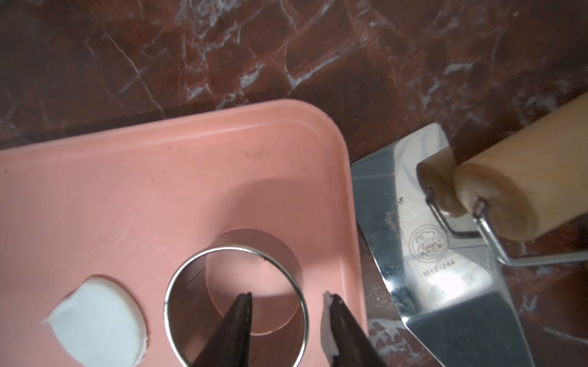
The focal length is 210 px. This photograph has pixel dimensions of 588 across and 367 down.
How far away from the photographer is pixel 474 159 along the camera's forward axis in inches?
3.95

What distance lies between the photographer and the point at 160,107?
13.5 centimetres

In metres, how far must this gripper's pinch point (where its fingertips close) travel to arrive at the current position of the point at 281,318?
0.047

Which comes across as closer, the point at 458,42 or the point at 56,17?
the point at 458,42

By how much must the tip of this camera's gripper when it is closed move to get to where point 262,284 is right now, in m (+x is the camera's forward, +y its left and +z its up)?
(0.037, 0.016, -0.009)

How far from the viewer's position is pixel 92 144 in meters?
0.135

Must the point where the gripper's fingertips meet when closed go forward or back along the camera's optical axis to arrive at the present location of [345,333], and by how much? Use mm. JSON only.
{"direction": "back", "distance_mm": 26}

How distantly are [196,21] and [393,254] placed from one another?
0.180m

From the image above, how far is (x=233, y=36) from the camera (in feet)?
0.417

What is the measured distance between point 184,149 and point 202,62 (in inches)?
2.07

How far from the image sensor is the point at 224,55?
0.129 metres

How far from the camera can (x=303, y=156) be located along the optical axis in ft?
0.407

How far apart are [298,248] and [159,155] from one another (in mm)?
105

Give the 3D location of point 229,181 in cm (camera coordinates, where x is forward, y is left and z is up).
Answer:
(13.0, 3.6, 0.2)

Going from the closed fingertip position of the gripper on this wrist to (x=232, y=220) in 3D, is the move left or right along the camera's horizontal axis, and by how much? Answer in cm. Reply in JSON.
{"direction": "left", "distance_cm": 3.5}

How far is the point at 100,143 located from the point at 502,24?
0.811 feet

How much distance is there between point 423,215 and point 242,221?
109 mm

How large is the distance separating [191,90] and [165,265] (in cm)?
10.8

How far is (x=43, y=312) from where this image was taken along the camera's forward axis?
151mm

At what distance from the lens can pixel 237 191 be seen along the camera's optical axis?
13.0 cm

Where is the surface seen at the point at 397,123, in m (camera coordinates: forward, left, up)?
(0.121, -0.065, 0.034)

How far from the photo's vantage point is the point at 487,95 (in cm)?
11.6

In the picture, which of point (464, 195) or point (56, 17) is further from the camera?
point (56, 17)

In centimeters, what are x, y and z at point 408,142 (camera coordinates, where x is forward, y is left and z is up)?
(12.0, -7.0, 2.3)
